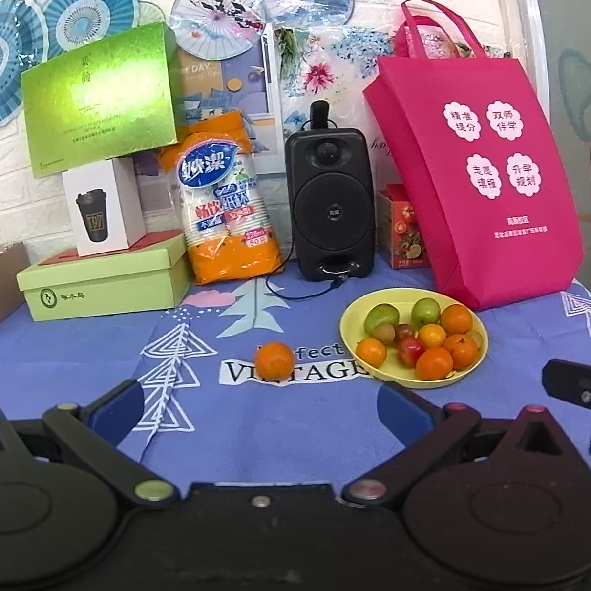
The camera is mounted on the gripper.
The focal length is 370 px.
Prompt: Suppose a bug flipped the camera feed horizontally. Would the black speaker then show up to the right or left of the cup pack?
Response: left

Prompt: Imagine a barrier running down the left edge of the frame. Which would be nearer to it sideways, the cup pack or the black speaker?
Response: the cup pack

